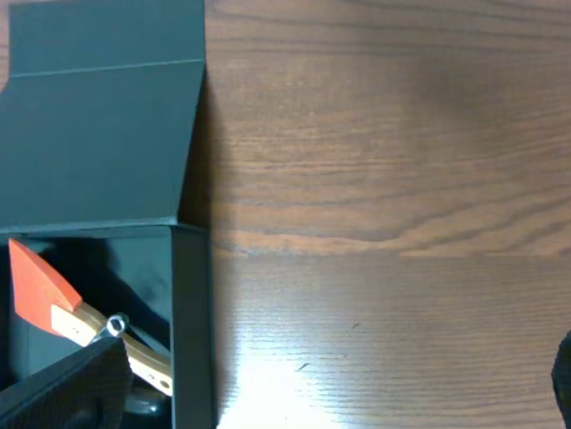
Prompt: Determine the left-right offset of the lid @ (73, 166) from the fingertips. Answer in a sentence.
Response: Centering the tool tip on the lid @ (73, 166) calls for a sideways translation of 8.0 inches to the left.

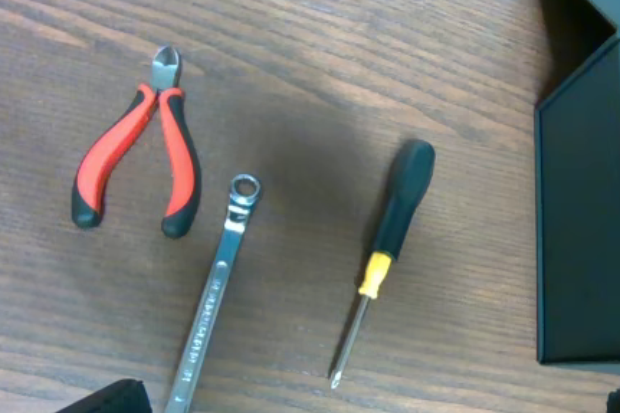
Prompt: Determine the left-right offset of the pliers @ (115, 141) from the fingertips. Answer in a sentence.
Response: Centering the tool tip on the pliers @ (115, 141) calls for a sideways translation of 5.2 inches to the left.

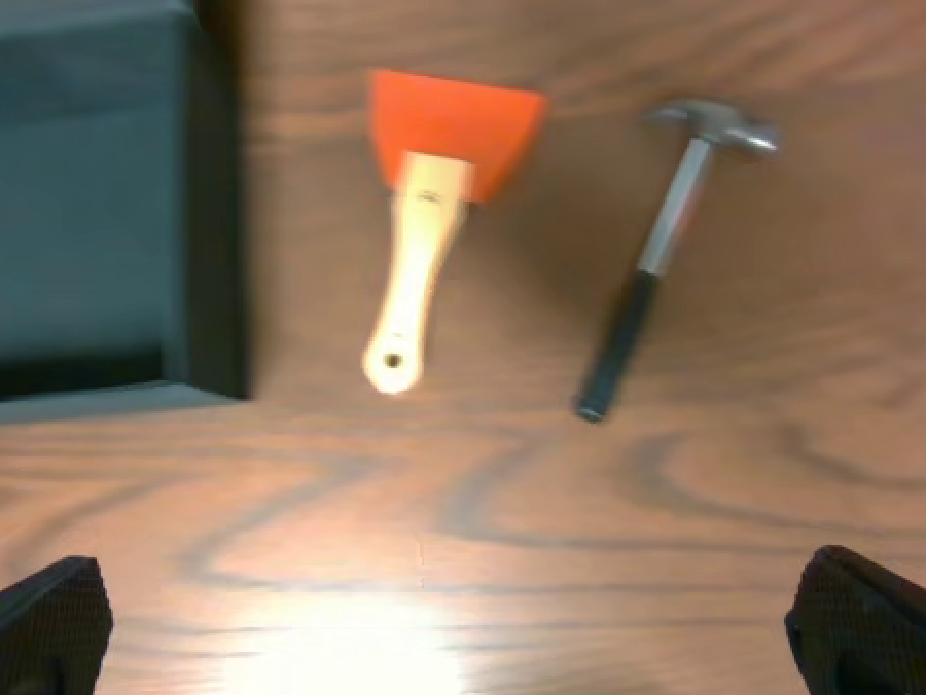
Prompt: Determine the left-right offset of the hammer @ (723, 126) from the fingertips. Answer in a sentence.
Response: Centering the tool tip on the hammer @ (723, 126) calls for a sideways translation of 6.4 inches to the right.

